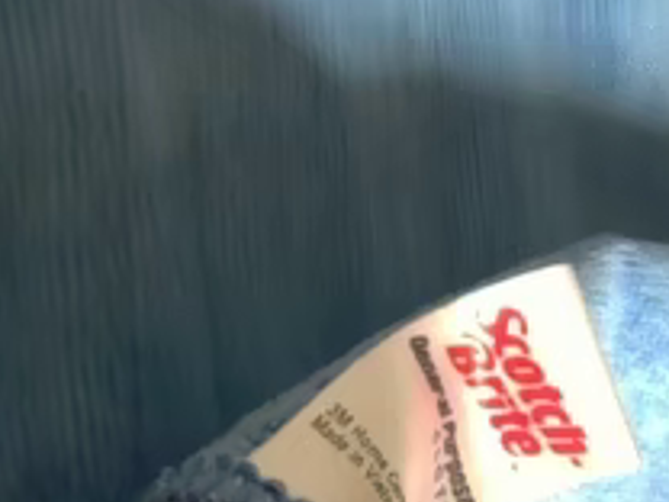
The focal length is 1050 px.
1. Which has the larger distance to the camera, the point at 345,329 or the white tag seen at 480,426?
the point at 345,329
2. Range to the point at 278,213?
6.8 inches
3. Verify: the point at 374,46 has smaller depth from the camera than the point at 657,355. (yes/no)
no
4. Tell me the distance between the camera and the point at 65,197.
6.0 inches
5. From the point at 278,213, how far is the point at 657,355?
2.5 inches
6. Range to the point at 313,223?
7.0 inches
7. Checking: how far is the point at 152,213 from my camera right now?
6.3 inches
